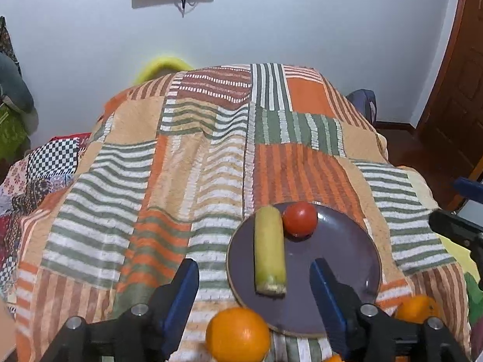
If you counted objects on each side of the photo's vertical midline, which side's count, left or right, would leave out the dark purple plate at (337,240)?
left
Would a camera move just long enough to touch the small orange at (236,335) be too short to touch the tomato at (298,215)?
yes
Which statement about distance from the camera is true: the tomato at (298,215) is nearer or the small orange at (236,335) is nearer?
the small orange is nearer
